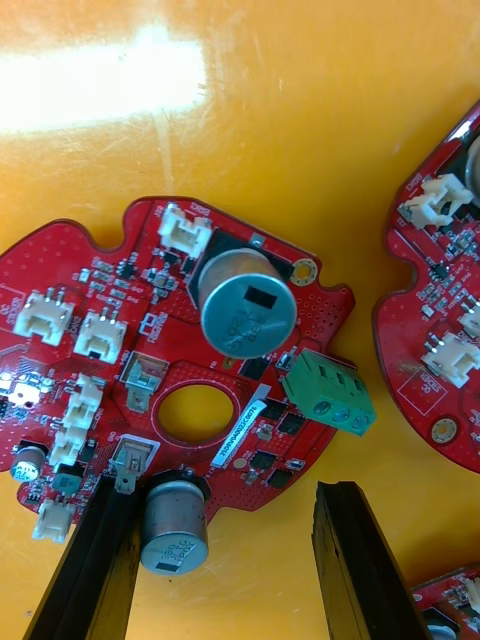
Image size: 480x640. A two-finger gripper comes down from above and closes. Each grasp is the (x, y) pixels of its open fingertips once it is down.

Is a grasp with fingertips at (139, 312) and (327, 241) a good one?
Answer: Yes

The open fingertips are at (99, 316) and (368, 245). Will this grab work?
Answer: Yes

